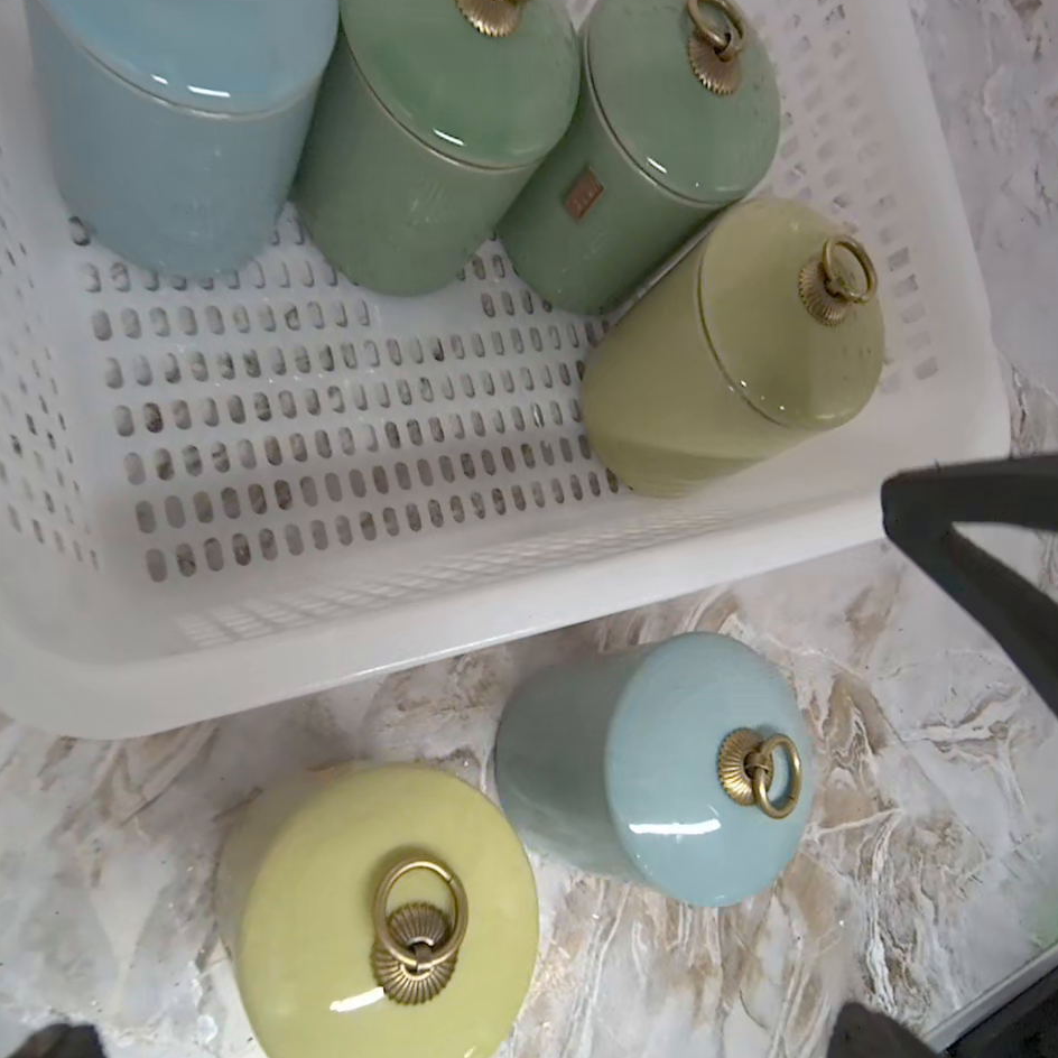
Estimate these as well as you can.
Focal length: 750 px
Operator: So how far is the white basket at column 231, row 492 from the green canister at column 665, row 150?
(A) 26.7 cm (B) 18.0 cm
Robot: (B)
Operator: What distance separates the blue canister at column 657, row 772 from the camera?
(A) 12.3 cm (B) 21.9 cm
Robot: (B)
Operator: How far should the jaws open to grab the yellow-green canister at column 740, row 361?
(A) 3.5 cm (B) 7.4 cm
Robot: (B)
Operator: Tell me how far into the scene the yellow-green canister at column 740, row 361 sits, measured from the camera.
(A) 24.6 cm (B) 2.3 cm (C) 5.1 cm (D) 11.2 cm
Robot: (A)
